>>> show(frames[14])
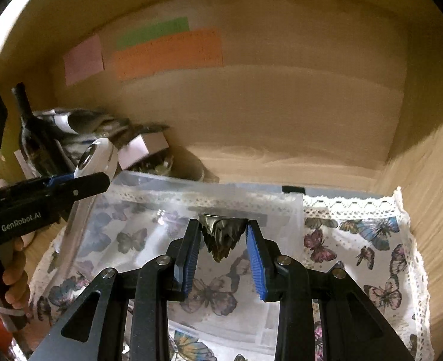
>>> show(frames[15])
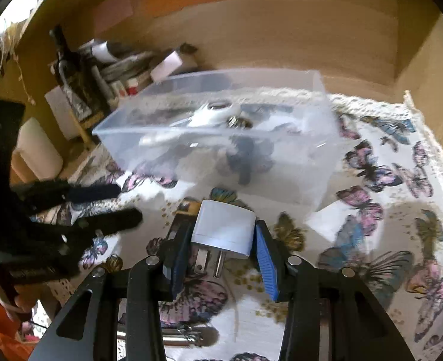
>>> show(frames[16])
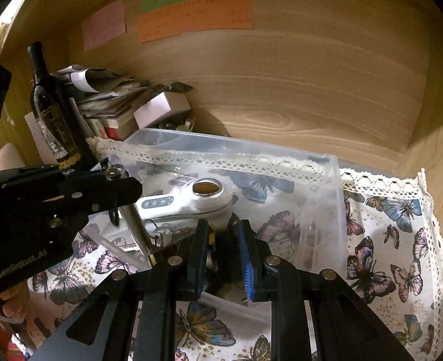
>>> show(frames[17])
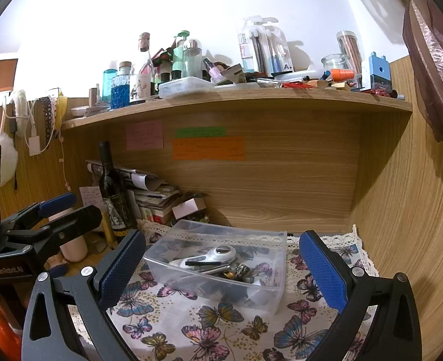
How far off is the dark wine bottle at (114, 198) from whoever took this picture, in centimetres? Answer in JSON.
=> {"answer_cm": 39.1}
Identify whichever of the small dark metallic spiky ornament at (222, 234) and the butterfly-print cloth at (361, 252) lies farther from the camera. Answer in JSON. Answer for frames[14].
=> {"answer": "butterfly-print cloth"}
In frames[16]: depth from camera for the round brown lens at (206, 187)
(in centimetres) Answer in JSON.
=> {"answer_cm": 19.7}
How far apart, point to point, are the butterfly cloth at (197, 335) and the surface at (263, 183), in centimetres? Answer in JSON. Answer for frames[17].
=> {"answer_cm": 39.1}
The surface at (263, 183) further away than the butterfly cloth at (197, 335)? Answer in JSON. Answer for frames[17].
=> {"answer": true}
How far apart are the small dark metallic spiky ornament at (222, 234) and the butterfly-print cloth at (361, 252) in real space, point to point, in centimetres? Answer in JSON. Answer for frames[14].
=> {"answer_cm": 21.8}
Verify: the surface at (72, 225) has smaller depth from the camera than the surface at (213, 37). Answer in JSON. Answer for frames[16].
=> {"answer": true}
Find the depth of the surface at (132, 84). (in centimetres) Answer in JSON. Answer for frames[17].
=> {"answer_cm": 29.5}
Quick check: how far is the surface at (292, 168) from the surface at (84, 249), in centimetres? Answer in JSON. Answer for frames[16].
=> {"answer_cm": 31.0}
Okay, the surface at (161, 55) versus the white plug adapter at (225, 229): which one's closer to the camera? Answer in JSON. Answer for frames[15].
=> {"answer": "white plug adapter at (225, 229)"}
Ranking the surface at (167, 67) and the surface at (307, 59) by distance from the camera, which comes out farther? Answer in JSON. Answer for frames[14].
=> {"answer": "surface at (167, 67)"}
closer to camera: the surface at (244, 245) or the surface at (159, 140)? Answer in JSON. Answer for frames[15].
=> {"answer": "surface at (244, 245)"}
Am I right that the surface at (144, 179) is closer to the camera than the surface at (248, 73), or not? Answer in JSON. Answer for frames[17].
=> {"answer": false}
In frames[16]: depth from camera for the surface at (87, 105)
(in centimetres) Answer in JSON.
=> {"answer_cm": 22.9}
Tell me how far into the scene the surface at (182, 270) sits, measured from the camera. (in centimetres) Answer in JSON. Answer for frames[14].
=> {"answer_cm": 7.4}
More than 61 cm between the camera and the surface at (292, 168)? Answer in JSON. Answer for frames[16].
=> {"answer": false}
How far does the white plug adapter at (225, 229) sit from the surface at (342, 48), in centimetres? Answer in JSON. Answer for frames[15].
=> {"answer_cm": 37.7}
